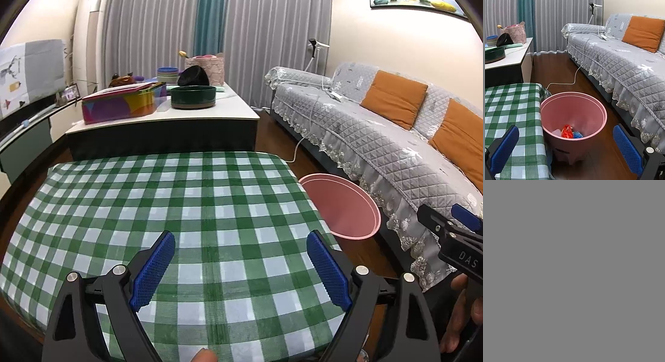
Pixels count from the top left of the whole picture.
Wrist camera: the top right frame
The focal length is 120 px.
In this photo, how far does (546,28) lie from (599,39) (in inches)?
52.05

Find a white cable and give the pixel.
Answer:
(565,83)

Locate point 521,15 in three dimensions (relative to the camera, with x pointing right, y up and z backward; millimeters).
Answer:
(-956, 1404, -1660)

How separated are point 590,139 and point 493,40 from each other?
1.044m

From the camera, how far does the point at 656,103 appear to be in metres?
0.394

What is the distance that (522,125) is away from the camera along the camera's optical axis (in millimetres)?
292

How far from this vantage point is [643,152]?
64 millimetres

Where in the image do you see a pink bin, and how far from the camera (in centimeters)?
[575,106], 52.6 centimeters

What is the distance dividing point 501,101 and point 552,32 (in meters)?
2.095

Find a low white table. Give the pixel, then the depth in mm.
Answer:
[499,64], 434 mm

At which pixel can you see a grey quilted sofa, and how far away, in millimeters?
(651, 68), 453 millimeters

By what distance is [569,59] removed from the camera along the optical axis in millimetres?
1861

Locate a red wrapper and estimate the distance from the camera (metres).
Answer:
(567, 131), 0.477 metres

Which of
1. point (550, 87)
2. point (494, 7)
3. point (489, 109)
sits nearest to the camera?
point (489, 109)

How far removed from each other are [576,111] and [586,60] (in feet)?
2.205

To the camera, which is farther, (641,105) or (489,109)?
(641,105)

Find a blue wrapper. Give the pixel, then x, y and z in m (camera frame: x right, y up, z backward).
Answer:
(577, 135), at (0.015, -0.213, -0.519)

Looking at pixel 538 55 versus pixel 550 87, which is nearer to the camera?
pixel 550 87

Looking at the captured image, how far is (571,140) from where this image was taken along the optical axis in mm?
303

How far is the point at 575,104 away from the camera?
52.2 centimetres

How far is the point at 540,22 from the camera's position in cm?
191.6

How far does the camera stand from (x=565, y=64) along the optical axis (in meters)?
1.656

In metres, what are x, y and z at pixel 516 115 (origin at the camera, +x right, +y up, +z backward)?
(-0.180, -0.078, -0.321)
